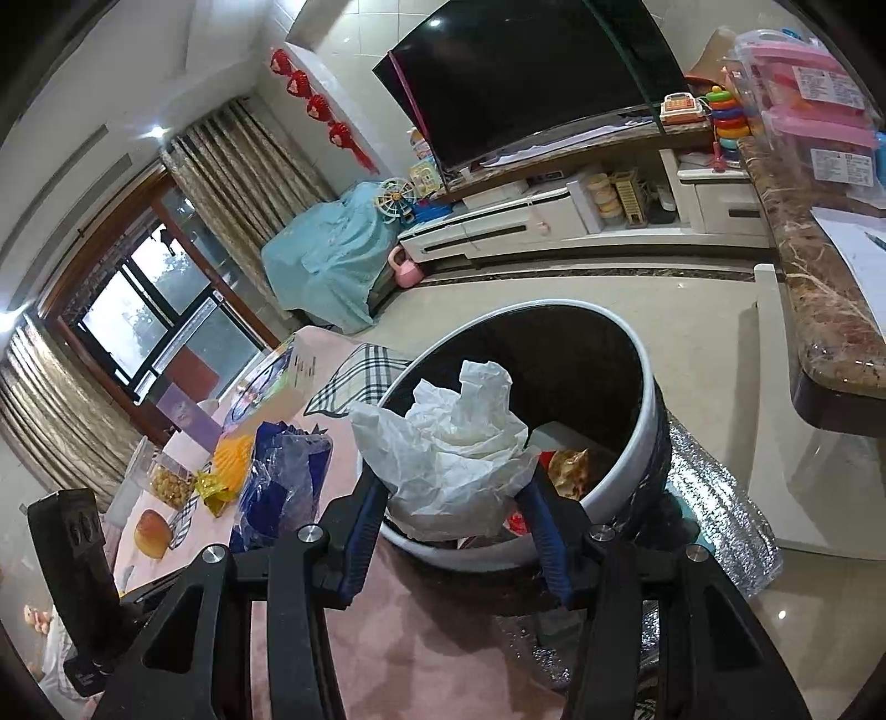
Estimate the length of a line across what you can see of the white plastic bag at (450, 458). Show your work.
Real span ~ 5.0 cm
Endpoints: (384, 484), (527, 429)
Apparent span = sqrt((527 - 384)**2 + (484 - 429)**2) = 153 px
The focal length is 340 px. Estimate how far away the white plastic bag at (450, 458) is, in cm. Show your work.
Distance from the camera = focal length * real span / apparent span = 340 * 5.0 / 153 = 11.1 cm
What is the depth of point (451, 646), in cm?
14.6
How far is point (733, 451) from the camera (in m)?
0.47
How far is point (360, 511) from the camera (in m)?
0.08
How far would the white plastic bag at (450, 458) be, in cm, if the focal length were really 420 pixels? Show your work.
Distance from the camera = focal length * real span / apparent span = 420 * 5.0 / 153 = 13.7 cm
